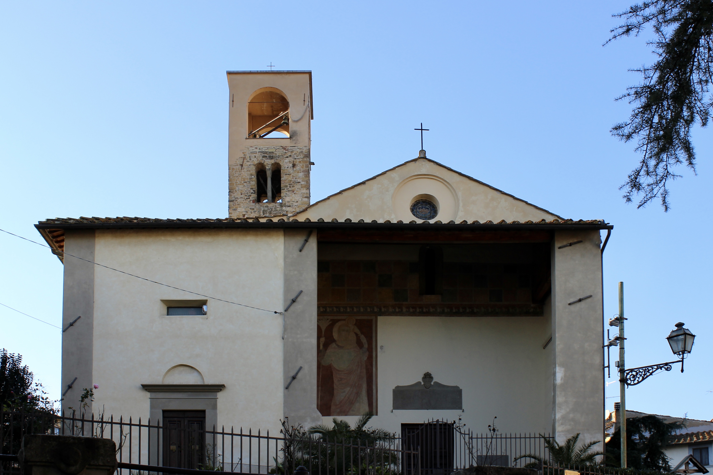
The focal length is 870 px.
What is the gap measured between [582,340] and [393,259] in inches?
171

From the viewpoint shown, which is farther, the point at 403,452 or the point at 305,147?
the point at 305,147

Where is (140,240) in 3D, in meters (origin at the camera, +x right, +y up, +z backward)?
(-3.58, -0.06, -14.44)

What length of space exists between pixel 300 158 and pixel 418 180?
9441 mm

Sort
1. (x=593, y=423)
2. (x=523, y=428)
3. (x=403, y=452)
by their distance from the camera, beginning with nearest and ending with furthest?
(x=403, y=452), (x=593, y=423), (x=523, y=428)

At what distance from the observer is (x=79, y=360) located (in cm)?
1379

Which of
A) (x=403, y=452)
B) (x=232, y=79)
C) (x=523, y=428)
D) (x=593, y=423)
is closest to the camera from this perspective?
(x=403, y=452)

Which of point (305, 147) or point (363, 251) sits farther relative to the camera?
point (305, 147)

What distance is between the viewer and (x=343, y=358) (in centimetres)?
1669

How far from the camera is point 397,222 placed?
14.3 m

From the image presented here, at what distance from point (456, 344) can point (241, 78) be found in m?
12.7

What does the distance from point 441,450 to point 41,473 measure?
11279mm

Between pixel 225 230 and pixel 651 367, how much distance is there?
7.04 m

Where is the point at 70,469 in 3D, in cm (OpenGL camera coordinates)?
(-182, -147, -554)

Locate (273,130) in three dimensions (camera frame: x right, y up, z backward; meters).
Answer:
(-2.65, 3.39, -27.66)

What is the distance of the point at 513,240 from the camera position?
14.9 meters

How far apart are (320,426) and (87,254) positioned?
4745mm

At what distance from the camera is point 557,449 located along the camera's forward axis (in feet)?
43.7

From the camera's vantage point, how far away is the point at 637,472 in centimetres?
1287

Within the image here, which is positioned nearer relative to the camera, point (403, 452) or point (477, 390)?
point (403, 452)

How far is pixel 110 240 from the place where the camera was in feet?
47.2

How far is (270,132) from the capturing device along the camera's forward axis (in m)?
27.6

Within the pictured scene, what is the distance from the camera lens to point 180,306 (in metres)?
14.3
